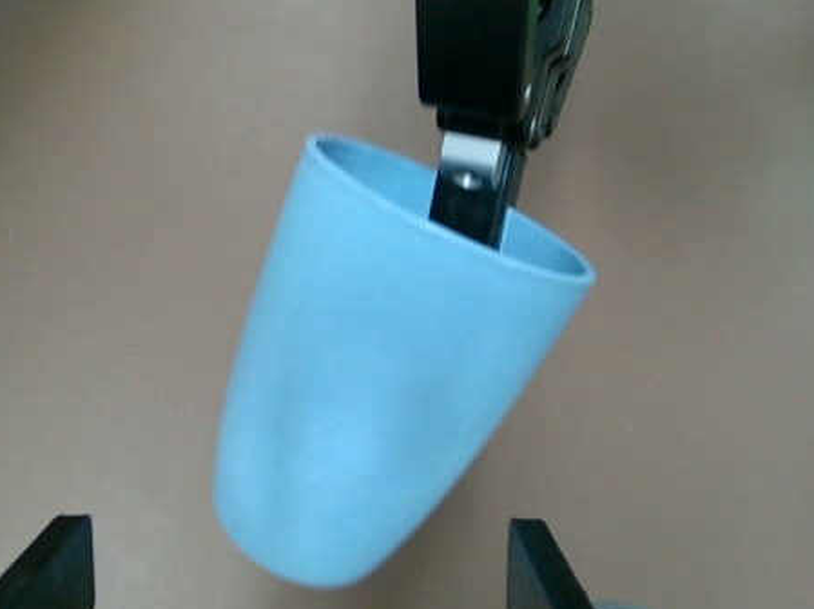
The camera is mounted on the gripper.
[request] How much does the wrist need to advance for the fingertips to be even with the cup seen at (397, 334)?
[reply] 2.1 inches
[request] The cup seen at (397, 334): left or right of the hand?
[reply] right
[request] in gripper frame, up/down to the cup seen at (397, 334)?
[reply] 1.4 inches up
